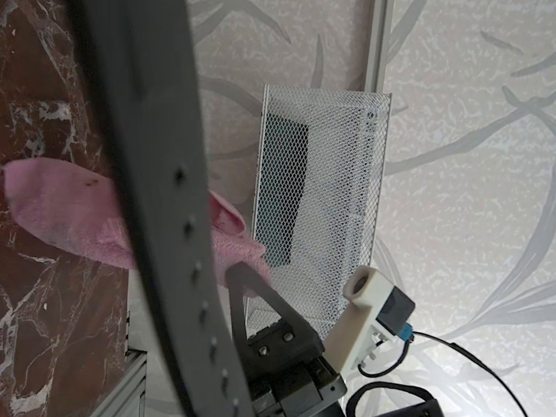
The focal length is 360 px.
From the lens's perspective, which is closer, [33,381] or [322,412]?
[322,412]

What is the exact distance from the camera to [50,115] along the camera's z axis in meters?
0.362

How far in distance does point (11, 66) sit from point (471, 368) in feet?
2.519

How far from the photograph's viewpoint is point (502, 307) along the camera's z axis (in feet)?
2.085

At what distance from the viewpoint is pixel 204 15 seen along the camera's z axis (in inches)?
25.00

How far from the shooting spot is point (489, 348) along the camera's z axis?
64.0 cm

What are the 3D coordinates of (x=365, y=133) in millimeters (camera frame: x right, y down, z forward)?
(129, -104, 557)

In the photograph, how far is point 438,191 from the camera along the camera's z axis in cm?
63.3

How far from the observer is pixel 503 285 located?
2.080 ft

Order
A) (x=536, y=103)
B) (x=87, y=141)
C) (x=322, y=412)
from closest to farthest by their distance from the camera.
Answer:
(x=322, y=412), (x=87, y=141), (x=536, y=103)

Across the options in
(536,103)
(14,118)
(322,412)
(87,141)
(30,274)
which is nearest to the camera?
(322,412)

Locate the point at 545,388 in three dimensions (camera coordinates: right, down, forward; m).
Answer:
(0.467, 0.297, 0.638)

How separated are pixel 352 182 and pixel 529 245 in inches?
12.57

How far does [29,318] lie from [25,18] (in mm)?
269

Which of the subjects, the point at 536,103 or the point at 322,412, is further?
the point at 536,103

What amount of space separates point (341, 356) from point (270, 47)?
0.514 meters

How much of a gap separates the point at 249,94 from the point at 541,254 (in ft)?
1.831

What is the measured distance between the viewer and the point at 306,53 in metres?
0.631

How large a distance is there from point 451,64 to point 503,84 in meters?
0.088

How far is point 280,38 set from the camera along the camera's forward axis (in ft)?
2.070

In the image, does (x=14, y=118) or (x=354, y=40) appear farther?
(x=354, y=40)

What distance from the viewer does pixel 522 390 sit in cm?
64.0

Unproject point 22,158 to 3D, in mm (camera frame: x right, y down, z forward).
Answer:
(-241, -44, 328)
